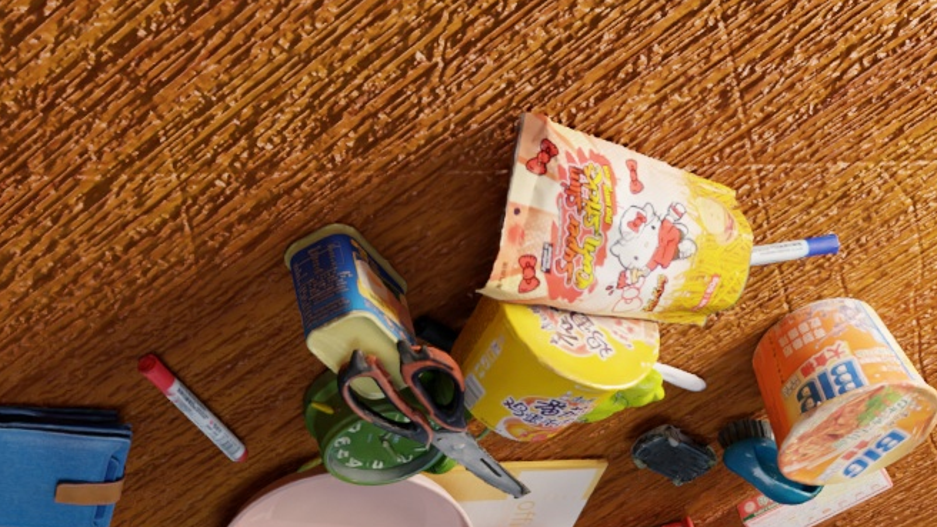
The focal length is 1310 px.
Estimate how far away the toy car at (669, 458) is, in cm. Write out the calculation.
Opposite edges: (639, 436), (704, 474)
Actual size across the line of sight ~ 7.2 cm
Size in the image = sqrt((704 - 639)**2 + (474 - 436)**2) = 75 px
Depth = focal length * actual size / size in the image = 1310 * 7.2 / 75 = 125.8 cm
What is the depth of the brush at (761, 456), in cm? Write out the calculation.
Opposite edges: (729, 422), (797, 504)
Actual size across the line of sight ~ 10.4 cm
Size in the image = sqrt((797 - 729)**2 + (504 - 422)**2) = 107 px
Depth = focal length * actual size / size in the image = 1310 * 10.4 / 107 = 127.3 cm
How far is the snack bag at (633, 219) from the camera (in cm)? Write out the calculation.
Opposite edges: (506, 203), (750, 260)
Actual size across the line of sight ~ 17.9 cm
Size in the image = sqrt((750 - 506)**2 + (260 - 203)**2) = 251 px
Depth = focal length * actual size / size in the image = 1310 * 17.9 / 251 = 93.4 cm
